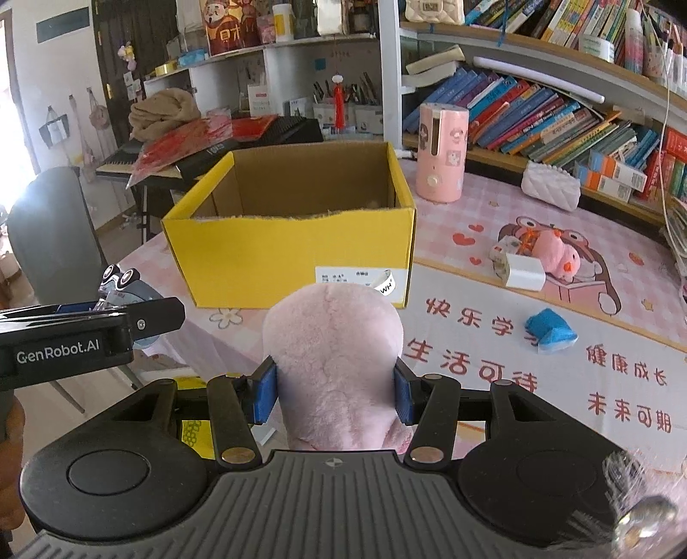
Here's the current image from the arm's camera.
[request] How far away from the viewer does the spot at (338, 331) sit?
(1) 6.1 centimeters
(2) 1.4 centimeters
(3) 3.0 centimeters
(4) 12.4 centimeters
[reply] 4
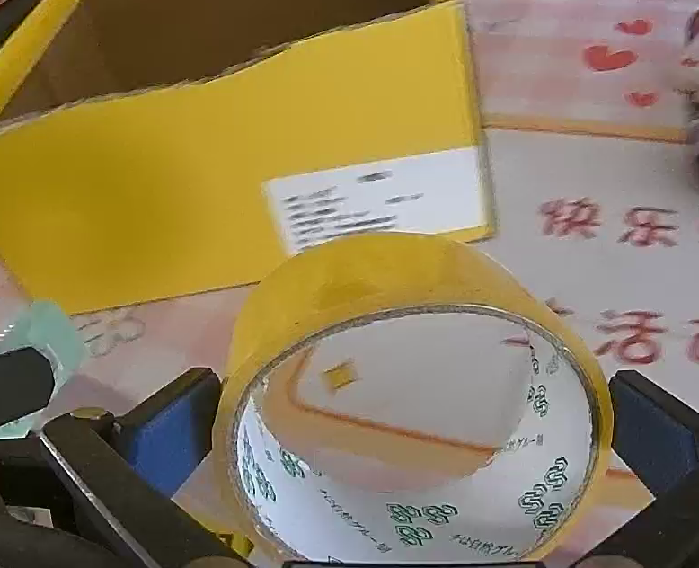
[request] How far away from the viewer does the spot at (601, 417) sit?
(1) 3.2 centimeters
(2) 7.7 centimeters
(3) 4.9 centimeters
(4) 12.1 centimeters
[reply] 4
